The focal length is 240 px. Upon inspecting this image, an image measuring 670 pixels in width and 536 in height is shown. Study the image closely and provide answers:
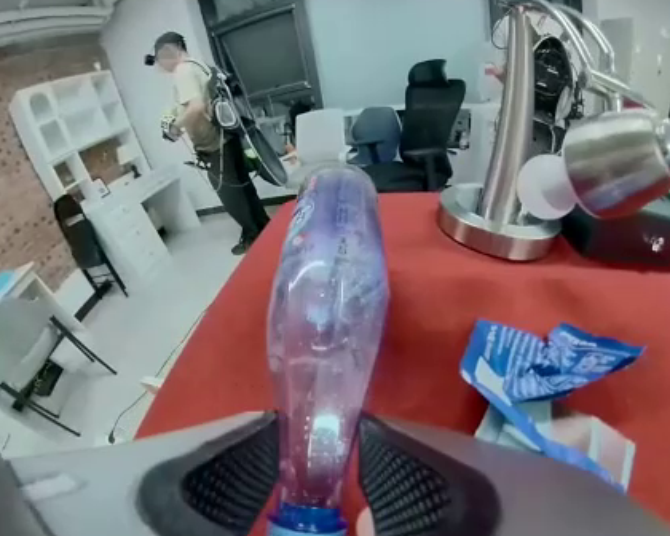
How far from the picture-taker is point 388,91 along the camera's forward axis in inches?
81.44

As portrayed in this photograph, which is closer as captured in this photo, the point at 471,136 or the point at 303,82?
the point at 471,136

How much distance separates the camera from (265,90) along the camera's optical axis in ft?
7.03

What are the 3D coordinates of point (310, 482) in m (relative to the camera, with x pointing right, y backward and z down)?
(-0.009, -0.077, 0.090)

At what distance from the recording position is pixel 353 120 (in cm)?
223.6

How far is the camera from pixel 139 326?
132.2 cm

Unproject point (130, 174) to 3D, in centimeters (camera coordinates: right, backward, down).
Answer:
(-209.0, -197.3, -104.1)

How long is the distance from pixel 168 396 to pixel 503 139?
0.39 meters

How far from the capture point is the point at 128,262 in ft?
5.14

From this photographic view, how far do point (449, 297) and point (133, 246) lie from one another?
2.24m

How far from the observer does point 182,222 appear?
93.78 inches

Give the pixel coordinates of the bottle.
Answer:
[323, 295]

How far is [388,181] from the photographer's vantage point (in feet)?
4.72

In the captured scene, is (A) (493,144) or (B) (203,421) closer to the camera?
(B) (203,421)

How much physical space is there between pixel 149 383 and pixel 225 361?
30.9cm

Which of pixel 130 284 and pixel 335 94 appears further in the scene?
pixel 335 94

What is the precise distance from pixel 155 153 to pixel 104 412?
2.46 m

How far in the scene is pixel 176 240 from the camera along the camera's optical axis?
2303mm
